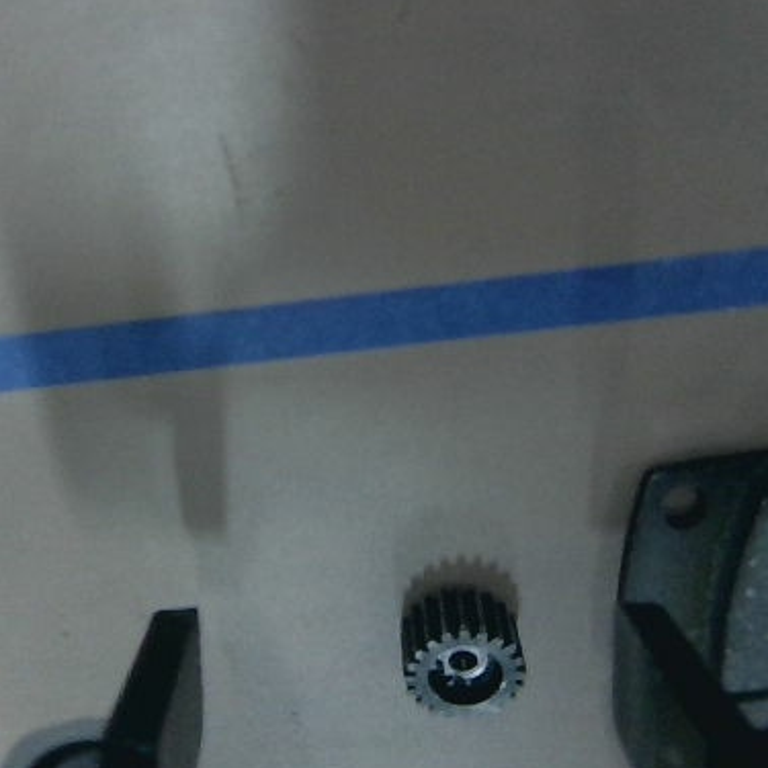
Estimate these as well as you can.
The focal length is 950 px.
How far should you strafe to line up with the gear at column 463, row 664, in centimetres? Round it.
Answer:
Best guess: 1 cm to the right.
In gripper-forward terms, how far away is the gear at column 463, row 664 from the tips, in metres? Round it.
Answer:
0.01 m along the approach axis.
